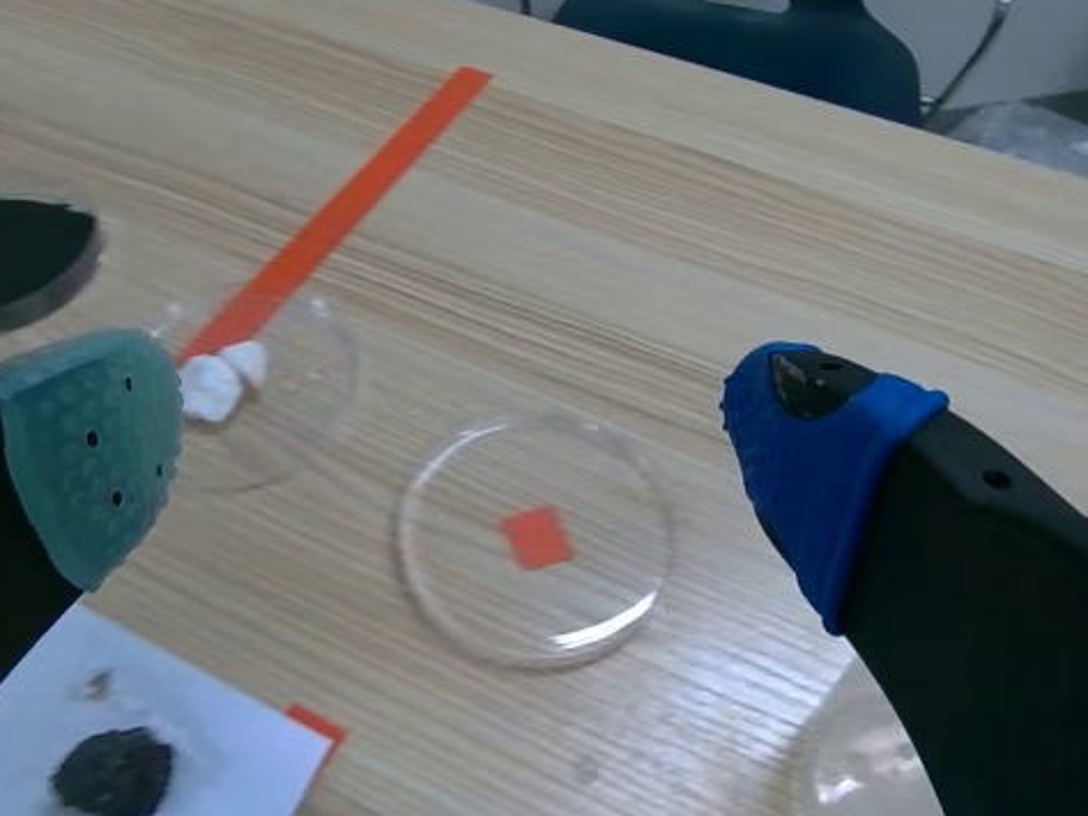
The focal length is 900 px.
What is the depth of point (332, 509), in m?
0.310
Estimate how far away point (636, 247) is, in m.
0.401
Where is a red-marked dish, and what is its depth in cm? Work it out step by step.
Pixel: (537, 541)
Edge pixels: (396, 540), (670, 540)
Size in pixels = 670 − 396 = 274 px
Actual size ≈ 9.3 cm
Depth = focal length × actual size / size in pixels = 900 × 9.3 / 274 = 30.5 cm
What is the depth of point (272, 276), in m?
0.379
